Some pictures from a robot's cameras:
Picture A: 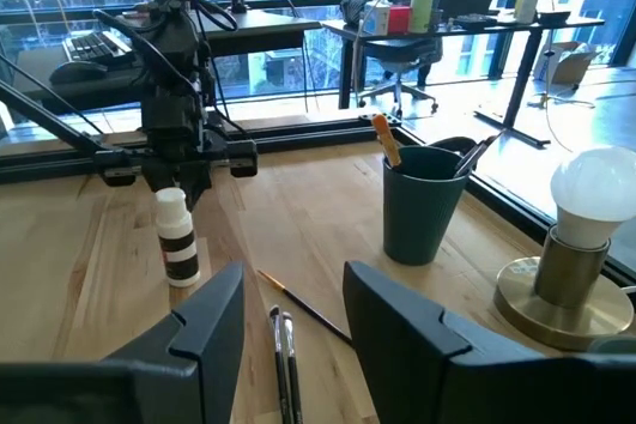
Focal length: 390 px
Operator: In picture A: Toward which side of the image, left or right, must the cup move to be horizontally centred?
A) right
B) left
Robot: B
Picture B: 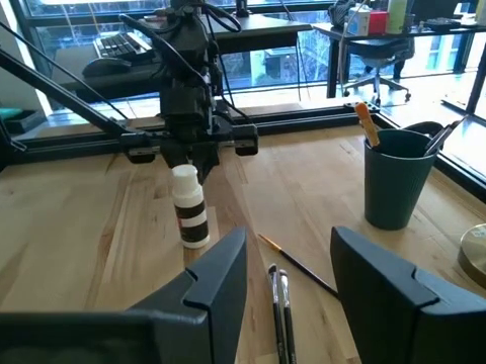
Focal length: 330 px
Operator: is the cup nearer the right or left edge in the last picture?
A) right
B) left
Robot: A
